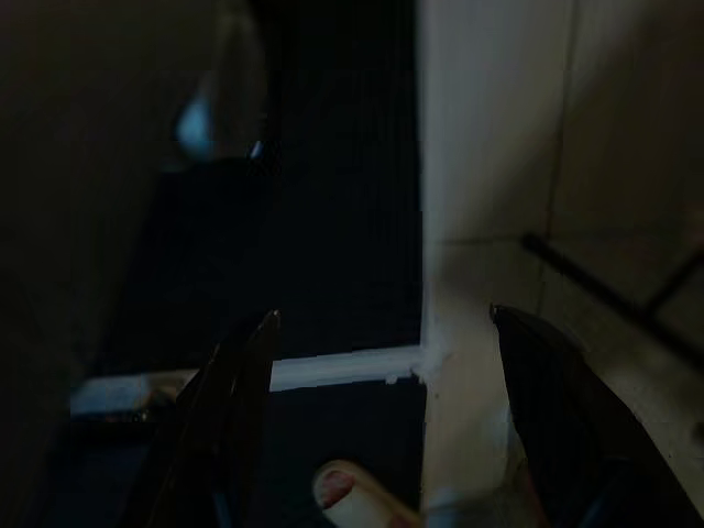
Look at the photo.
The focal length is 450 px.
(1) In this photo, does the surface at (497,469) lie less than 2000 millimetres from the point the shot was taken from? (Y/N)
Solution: Y
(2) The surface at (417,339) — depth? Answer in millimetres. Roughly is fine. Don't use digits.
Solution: Six hundred seventy-nine millimetres
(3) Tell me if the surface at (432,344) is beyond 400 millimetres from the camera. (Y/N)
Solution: Y
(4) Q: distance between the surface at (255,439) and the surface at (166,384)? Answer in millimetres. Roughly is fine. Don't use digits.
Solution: Six hundred sixty-eight millimetres
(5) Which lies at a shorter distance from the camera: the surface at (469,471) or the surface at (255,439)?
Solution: The surface at (255,439)
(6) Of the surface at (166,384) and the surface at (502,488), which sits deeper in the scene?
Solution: The surface at (502,488)
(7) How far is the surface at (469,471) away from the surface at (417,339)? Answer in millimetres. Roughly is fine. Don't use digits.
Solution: Three hundred eleven millimetres
